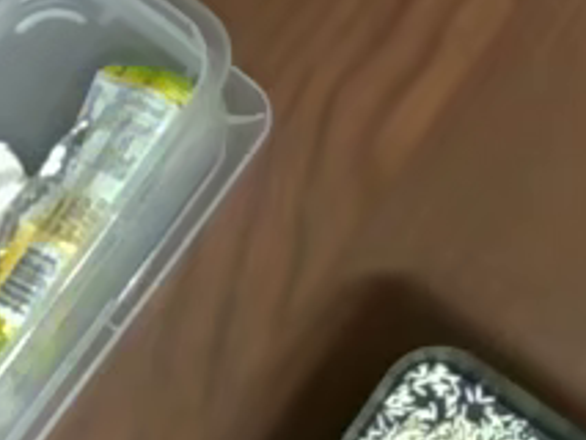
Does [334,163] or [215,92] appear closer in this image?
[215,92]

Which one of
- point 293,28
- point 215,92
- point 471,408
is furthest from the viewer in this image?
point 293,28

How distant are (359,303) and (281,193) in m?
0.059

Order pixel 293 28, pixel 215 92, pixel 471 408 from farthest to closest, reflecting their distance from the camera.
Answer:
pixel 293 28
pixel 471 408
pixel 215 92

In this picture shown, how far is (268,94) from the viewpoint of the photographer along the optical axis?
39.8 cm

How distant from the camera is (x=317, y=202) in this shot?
39.2 centimetres

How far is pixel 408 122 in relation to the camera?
0.393 m

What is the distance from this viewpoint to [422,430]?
0.374 m

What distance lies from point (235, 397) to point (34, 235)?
4.24 inches

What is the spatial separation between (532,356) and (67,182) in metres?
0.208

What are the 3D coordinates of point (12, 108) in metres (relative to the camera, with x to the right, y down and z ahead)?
(-0.123, -0.049, 0.399)

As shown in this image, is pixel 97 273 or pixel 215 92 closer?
pixel 215 92

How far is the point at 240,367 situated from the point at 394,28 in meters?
0.164

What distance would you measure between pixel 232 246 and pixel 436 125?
0.104 m

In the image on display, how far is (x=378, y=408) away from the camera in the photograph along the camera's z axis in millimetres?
376

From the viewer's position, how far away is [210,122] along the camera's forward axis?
0.373 metres

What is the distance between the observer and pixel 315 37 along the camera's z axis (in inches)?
15.76

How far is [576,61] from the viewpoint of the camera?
0.391 meters

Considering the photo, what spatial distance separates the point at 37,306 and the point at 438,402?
0.168 meters

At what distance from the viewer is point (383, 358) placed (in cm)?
38.3

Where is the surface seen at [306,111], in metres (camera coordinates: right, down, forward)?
(0.007, -0.048, 0.397)

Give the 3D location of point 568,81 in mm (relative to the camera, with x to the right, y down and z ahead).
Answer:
(122, -62, 390)
